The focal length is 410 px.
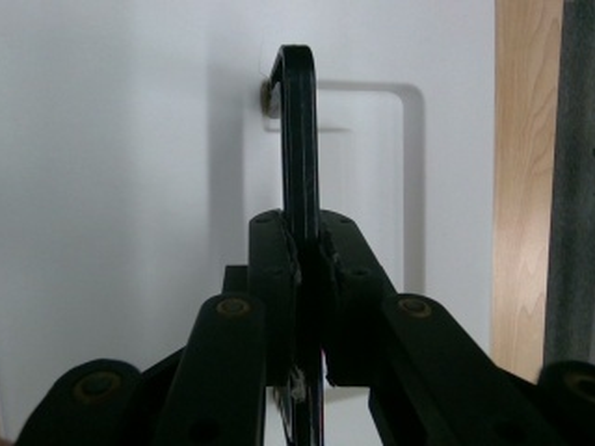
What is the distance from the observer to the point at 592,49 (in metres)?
1.22

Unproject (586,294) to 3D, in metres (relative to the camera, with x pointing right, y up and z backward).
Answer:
(0.891, -0.222, -1.315)

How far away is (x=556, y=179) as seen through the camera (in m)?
1.23

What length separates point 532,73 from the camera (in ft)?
1.14

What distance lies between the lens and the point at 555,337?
1.29 metres

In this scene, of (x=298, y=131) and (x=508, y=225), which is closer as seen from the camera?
(x=298, y=131)

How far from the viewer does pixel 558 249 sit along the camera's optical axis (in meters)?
1.26

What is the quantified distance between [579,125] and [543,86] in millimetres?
1084

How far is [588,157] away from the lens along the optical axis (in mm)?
1261

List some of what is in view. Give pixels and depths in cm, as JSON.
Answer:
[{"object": "black handle", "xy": [300, 140], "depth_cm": 8.8}]

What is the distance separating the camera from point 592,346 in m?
1.35

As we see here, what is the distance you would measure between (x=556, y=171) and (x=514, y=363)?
1.05 meters

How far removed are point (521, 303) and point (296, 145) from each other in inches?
13.90

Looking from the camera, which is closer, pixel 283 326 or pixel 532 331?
pixel 283 326

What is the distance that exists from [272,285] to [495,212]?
32.2cm

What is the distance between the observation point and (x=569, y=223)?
1.26m

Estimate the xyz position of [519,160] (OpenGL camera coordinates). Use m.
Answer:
(0.185, 0.052, -0.352)
